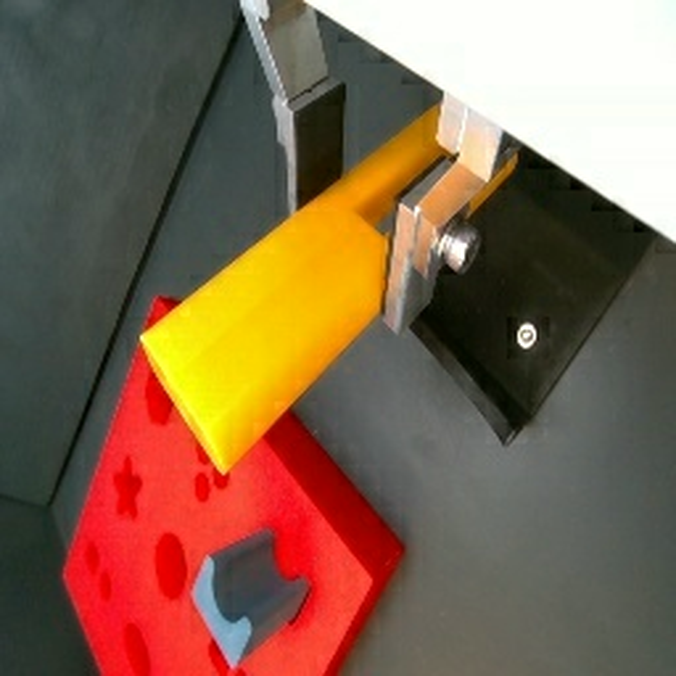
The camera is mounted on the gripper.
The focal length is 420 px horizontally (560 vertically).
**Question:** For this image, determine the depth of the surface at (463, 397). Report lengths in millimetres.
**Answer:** 251 millimetres

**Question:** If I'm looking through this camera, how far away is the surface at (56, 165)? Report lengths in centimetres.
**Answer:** 36.7 centimetres

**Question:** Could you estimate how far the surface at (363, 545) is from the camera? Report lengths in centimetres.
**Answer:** 24.1 centimetres

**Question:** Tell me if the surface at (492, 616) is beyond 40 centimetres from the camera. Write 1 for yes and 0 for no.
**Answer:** 0

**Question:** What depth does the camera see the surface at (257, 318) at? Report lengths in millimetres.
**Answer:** 129 millimetres

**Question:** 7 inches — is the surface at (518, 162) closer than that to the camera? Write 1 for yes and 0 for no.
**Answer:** 0

